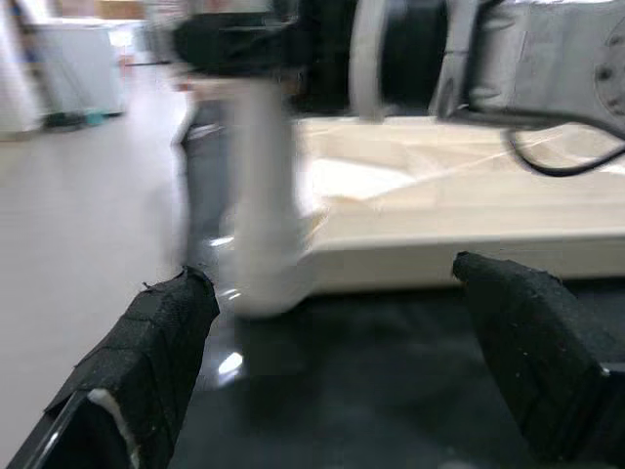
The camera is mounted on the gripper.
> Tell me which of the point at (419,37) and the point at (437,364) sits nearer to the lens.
the point at (419,37)
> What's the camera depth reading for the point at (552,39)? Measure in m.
approx. 0.137 m
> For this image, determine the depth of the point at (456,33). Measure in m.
approx. 0.146 m
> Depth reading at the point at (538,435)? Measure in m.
approx. 0.070 m
